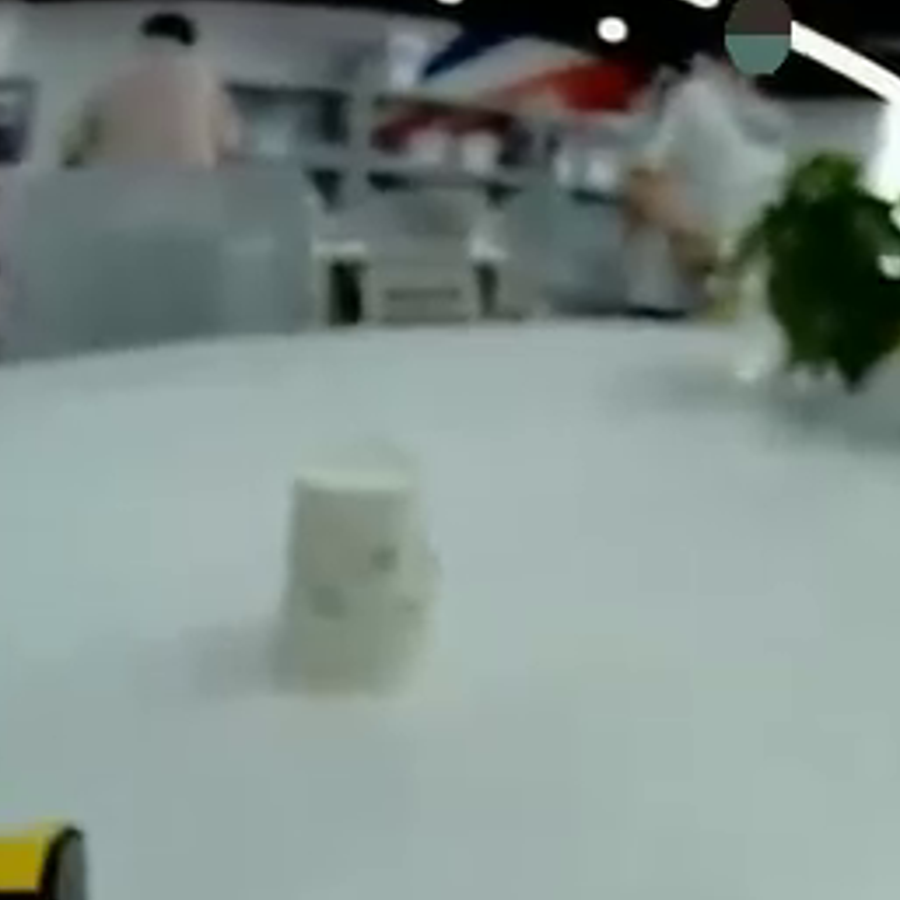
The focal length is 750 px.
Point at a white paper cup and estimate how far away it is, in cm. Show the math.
Location: (362, 565)
Edge pixels: (289, 563), (431, 578)
Span in pixels = sqrt((431 - 289)^2 + (578 - 563)^2) = 143 px
True span ≈ 5.6 cm
Depth = focal length * true span / span in pixels = 750 * 5.6 / 143 = 29.4 cm
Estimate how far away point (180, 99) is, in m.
1.89
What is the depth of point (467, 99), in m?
5.02
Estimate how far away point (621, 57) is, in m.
5.44
